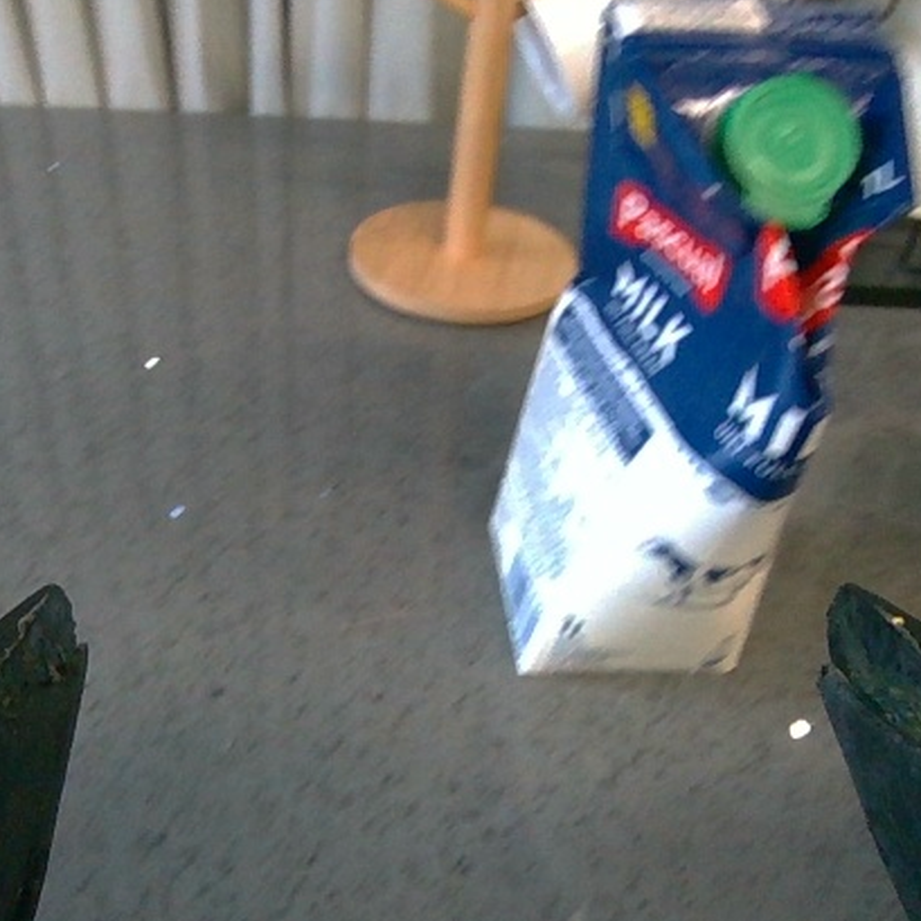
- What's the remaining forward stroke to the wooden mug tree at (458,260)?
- Roughly 39.2 cm.
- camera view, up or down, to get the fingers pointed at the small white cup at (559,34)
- Shift up.
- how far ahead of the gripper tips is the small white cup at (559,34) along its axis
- The small white cup at (559,34) is 35.7 cm ahead.
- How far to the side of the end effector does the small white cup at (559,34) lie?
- My estimate is 8.4 cm right.
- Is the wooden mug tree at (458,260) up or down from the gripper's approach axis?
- For pointing at the wooden mug tree at (458,260), the required vertical shift in the gripper frame is down.
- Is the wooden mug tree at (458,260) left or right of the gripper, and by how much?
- I'd say 4.8 cm right.
